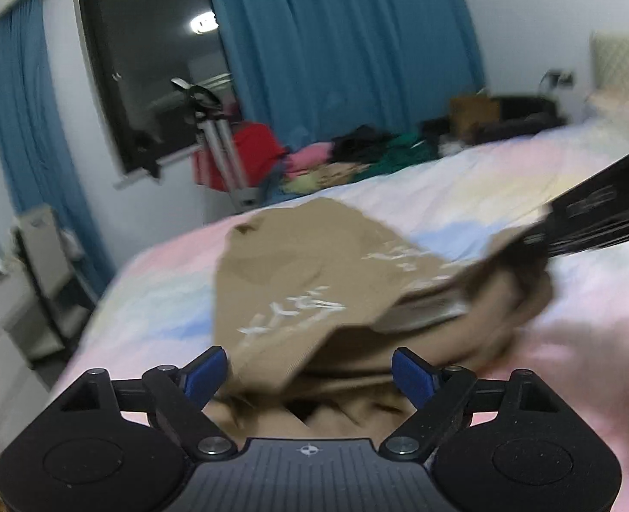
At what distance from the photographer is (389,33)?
146.5 cm

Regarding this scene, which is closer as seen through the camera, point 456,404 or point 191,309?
point 456,404

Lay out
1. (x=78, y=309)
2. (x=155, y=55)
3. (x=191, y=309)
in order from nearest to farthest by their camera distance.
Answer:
(x=191, y=309)
(x=78, y=309)
(x=155, y=55)

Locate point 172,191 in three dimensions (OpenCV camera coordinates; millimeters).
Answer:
(-797, -373, 1665)

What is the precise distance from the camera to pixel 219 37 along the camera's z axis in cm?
145.3

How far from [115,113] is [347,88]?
4.397ft

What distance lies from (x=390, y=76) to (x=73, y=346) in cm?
208.3

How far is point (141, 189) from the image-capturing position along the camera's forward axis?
1.63m

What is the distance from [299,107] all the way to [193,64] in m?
0.72

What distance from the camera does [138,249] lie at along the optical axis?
67.72 inches

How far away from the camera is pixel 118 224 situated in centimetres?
165.2

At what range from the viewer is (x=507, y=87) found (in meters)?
1.62

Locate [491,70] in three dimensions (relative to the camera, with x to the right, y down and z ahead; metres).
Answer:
(1.201, -1.273, 1.671)

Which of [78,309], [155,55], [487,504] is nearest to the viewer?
[487,504]

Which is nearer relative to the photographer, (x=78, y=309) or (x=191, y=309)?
(x=191, y=309)

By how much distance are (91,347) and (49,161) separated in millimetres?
1608

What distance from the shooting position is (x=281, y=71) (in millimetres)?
1459

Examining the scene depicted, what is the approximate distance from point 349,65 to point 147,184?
1.31 metres

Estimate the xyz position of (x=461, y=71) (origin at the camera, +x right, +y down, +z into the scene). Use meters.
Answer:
(0.926, -1.173, 1.625)

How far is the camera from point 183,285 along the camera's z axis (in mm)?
530

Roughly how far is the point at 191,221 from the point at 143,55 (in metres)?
1.11

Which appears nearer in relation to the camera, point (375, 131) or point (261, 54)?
point (261, 54)

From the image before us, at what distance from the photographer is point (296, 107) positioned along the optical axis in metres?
1.55
